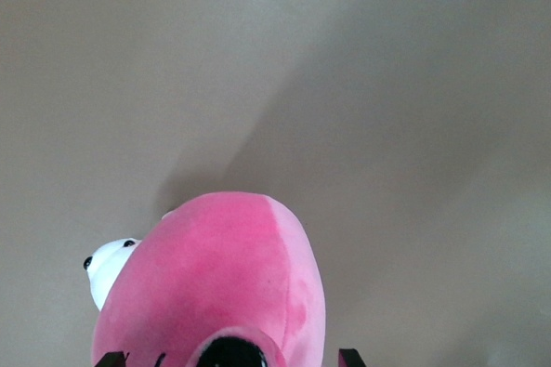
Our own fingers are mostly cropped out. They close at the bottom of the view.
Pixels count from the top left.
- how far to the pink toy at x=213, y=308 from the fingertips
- 0.025 m.
